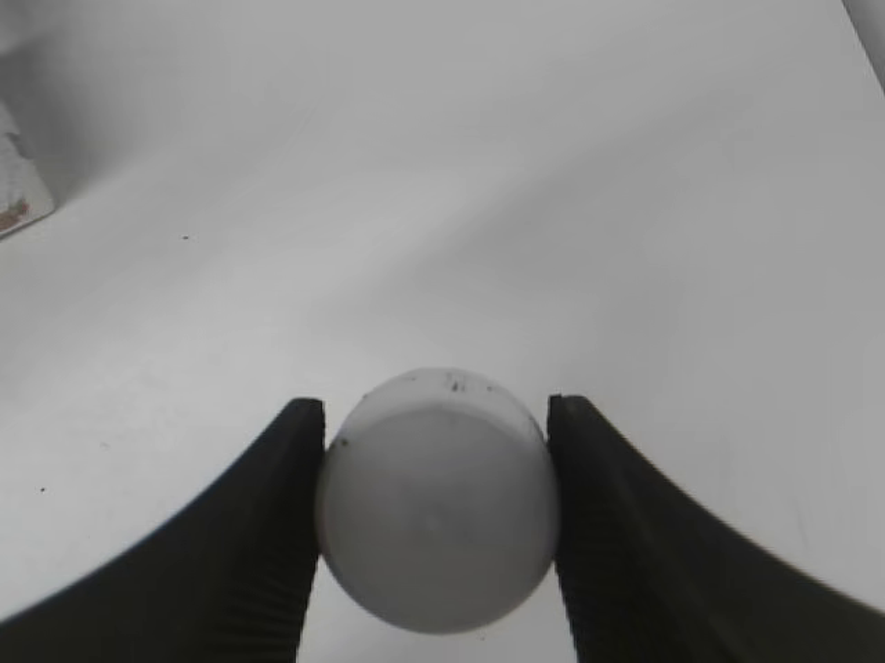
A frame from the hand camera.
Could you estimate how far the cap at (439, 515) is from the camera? 106 millimeters.
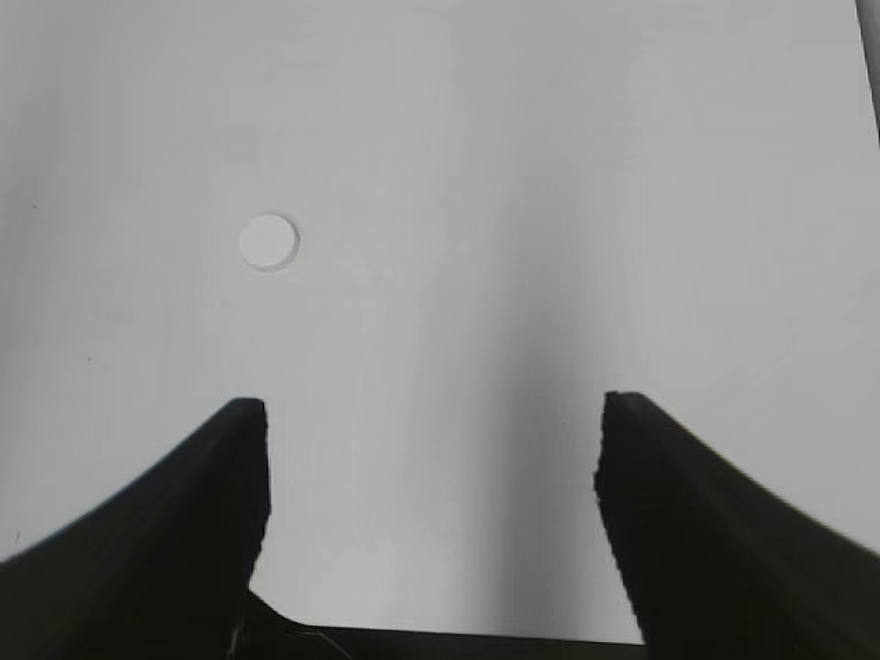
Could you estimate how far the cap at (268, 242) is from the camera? 473 millimeters.
